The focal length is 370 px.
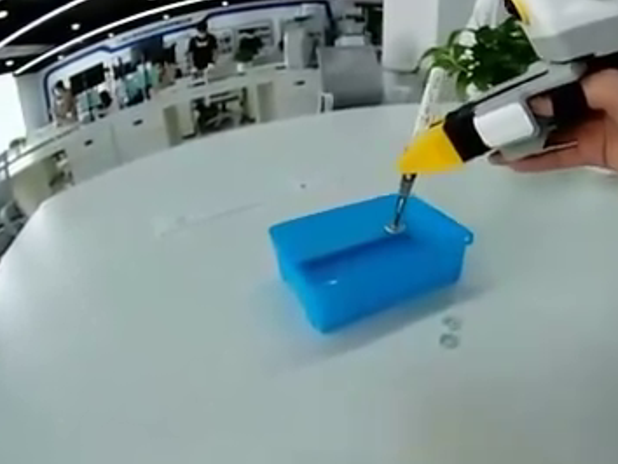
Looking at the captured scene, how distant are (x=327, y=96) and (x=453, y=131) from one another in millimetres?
2095

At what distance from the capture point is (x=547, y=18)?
144 mm

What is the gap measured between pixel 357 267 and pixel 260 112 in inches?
101.50

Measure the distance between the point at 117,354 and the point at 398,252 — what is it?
326 mm

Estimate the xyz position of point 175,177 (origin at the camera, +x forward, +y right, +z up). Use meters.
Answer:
(0.771, -0.294, 0.129)

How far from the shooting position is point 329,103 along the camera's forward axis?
215.1 centimetres

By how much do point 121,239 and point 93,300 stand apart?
0.15 m

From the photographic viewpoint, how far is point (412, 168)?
233mm

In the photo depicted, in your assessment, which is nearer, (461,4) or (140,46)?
(461,4)

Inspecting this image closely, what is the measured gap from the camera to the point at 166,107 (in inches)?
91.92

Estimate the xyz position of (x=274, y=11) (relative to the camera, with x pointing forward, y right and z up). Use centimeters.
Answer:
(436.6, -62.9, 299.5)

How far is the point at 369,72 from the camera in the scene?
2262 mm

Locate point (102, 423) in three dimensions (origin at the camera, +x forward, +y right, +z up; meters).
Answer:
(0.261, -0.195, -0.150)

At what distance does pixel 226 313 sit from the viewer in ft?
1.19

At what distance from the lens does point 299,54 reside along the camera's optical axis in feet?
8.58

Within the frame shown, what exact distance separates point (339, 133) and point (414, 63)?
214.4 centimetres

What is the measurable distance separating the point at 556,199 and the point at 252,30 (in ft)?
15.89

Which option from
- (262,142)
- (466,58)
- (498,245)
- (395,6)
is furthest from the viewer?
(395,6)

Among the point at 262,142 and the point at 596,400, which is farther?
the point at 262,142

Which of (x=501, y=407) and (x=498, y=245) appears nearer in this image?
(x=501, y=407)

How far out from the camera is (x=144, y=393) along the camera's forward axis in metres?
0.28

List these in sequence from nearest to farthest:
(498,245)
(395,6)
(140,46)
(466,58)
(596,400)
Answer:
(596,400), (498,245), (466,58), (395,6), (140,46)

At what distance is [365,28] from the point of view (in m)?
4.59
